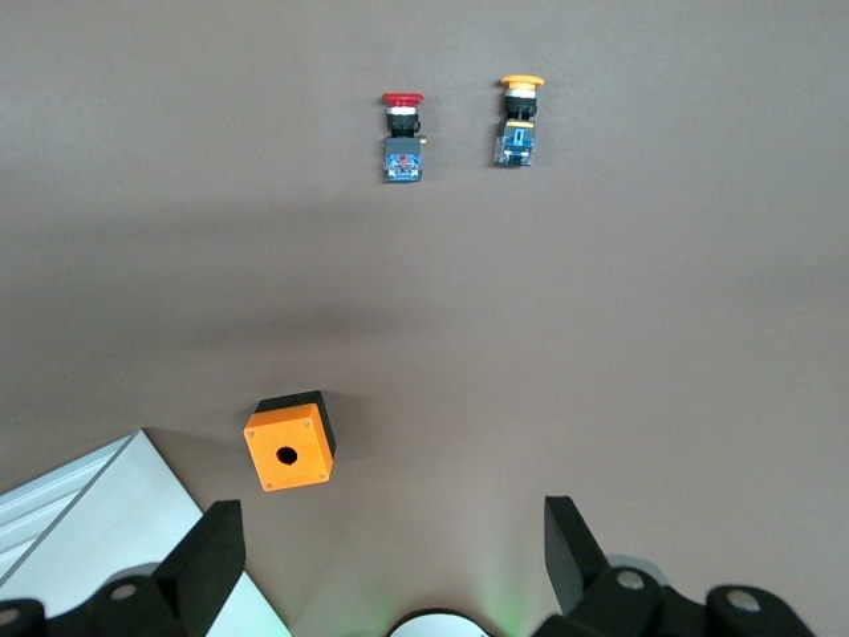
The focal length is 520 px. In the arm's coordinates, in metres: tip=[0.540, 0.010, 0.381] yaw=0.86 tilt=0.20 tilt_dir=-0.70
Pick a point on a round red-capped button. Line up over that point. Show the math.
Round red-capped button: pixel (393, 98)
Where the gripper would land: (411, 264)
Error right in the picture ≈ -0.012 m
Error up in the picture ≈ 0.156 m
Picture right, in the arm's axes = (cos(yaw), sin(yaw)) = (cos(0.86), sin(0.86)) = (0.652, 0.758)
Picture up, in the arm's axes = (-sin(yaw), cos(yaw)) = (-0.758, 0.652)
Move = error right · picture right + error up · picture up = -0.012 · (0.652, 0.758) + 0.156 · (-0.758, 0.652) = (-0.126, 0.093) m
Target = tip + move = (0.540, 0.010) + (-0.126, 0.093) = (0.414, 0.103) m
Distance to move = √((-0.126)² + 0.093²) = 0.157 m
Lined up to begin with (within 0.02 m)? 0.157 ≥ 0.02, so no
